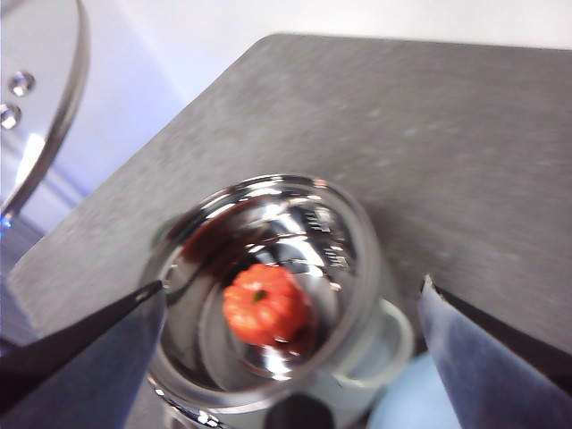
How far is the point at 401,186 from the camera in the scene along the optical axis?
54.0 cm

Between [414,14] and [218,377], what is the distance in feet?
2.191

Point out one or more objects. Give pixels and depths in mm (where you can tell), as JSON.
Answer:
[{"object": "lid", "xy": [54, 107]}, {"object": "steamer", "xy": [357, 259], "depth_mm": 355}, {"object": "blue plate", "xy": [398, 407], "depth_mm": 371}, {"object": "orange pumpkin", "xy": [261, 305], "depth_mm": 372}]

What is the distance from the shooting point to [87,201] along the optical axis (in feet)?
2.575

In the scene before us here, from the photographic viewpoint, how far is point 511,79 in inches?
23.36

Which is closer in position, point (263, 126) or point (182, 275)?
point (182, 275)

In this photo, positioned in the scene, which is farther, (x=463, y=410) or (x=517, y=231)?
(x=517, y=231)

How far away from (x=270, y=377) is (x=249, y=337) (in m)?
0.048

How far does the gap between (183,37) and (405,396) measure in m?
1.188

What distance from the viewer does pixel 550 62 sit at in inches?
23.13

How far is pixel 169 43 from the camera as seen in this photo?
130.7 centimetres

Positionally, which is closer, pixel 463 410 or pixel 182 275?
pixel 463 410

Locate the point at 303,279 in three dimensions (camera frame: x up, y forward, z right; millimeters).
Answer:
(-75, 454, 12)

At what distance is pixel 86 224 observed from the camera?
0.737 m

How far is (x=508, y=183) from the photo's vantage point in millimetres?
486

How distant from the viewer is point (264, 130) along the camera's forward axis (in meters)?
0.731

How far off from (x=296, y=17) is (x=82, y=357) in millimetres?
937

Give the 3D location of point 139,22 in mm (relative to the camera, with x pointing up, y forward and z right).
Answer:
(626, 1329, -503)
